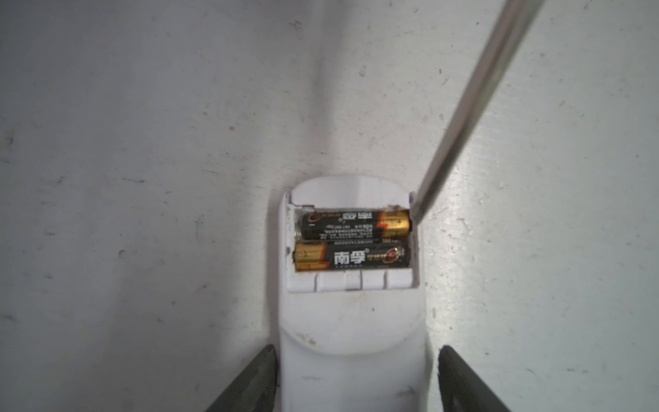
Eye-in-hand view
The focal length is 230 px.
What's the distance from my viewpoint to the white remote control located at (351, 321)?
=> Approximately 0.080 m.
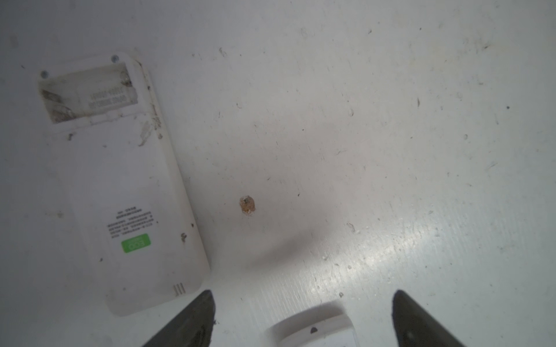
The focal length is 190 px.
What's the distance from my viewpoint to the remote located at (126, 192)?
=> Approximately 0.112 m.
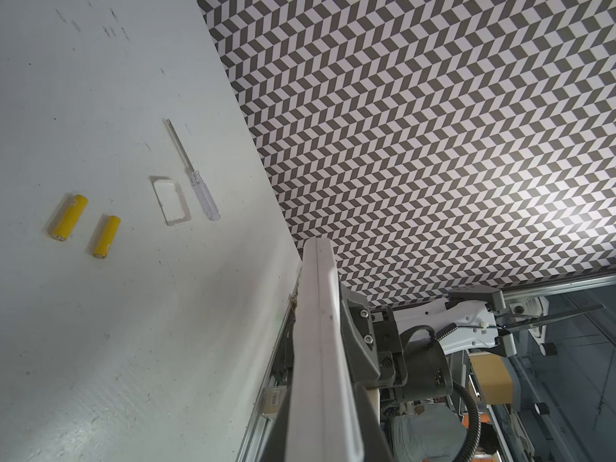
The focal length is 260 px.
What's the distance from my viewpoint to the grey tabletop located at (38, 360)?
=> Approximately 0.198 m.
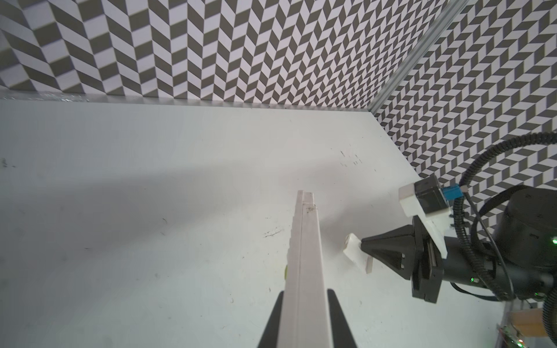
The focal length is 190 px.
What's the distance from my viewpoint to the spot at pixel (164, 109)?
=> Approximately 0.362 m.
